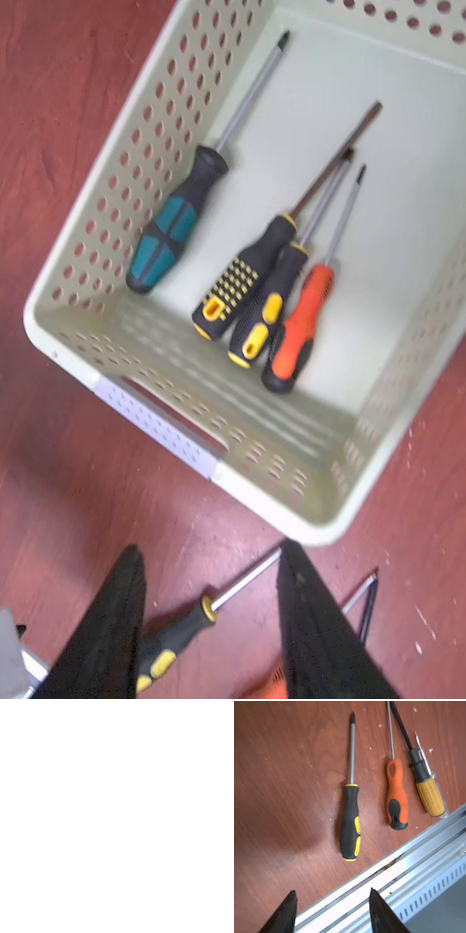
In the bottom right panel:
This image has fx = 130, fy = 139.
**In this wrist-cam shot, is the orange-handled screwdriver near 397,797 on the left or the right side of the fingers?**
right

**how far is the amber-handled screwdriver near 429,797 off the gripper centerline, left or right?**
13.4 centimetres right

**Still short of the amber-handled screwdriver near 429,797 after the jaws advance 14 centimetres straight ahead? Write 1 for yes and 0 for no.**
0

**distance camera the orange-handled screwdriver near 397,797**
16.3 centimetres

